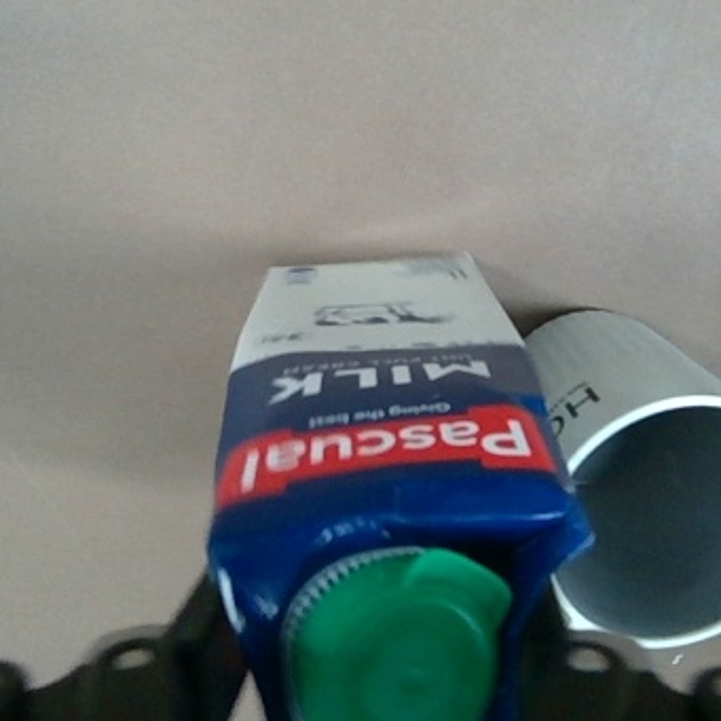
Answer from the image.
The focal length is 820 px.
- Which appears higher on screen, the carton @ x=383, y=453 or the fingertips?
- The carton @ x=383, y=453 is higher in the picture.
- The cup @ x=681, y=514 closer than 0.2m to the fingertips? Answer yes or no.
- Yes.
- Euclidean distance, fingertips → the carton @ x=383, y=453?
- Around 0.045m to the carton @ x=383, y=453.
